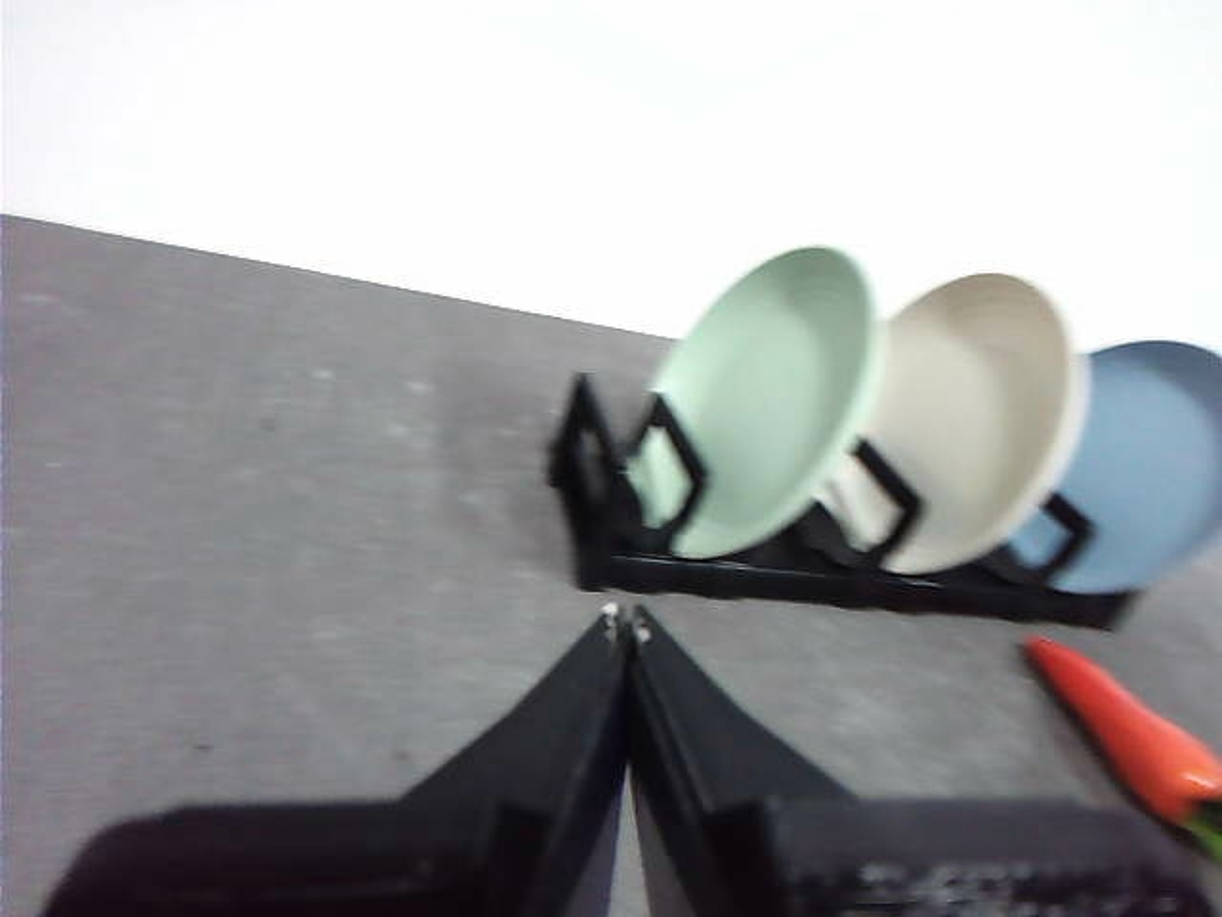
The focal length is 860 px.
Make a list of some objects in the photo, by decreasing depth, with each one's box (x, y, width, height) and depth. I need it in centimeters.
blue plate: [1010, 342, 212, 250], 60.5 cm
black dish rack: [548, 374, 586, 255], 55.9 cm
beige plate: [825, 275, 263, 298], 54.8 cm
green plate: [628, 248, 254, 310], 52.3 cm
red carrot: [1025, 636, 197, 187], 44.7 cm

